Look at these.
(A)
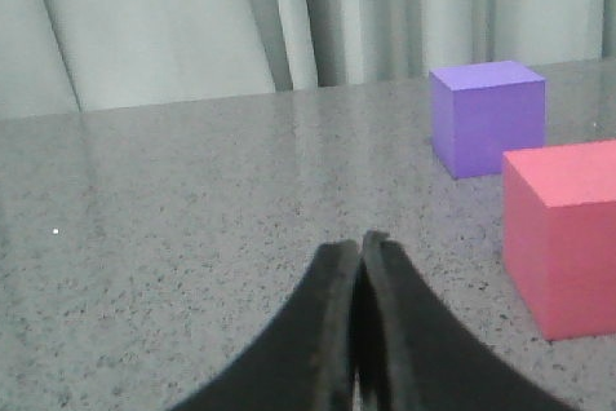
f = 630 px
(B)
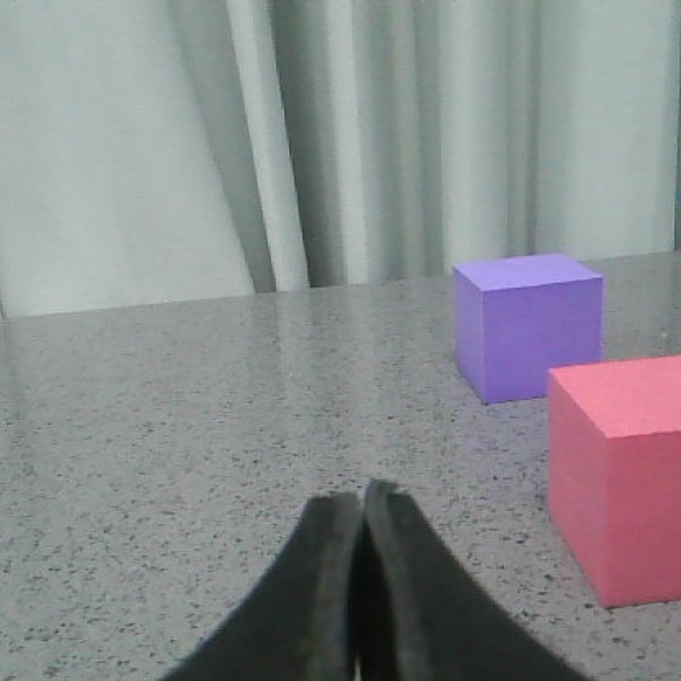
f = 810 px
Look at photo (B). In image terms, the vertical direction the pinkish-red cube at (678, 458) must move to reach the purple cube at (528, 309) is up.
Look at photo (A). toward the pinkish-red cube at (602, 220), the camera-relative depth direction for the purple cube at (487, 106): closer
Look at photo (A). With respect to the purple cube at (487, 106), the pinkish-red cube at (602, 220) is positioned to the right in the frame.
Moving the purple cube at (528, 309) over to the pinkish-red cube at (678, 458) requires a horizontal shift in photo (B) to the right.
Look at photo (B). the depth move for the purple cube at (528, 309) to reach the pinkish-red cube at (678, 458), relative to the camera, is closer
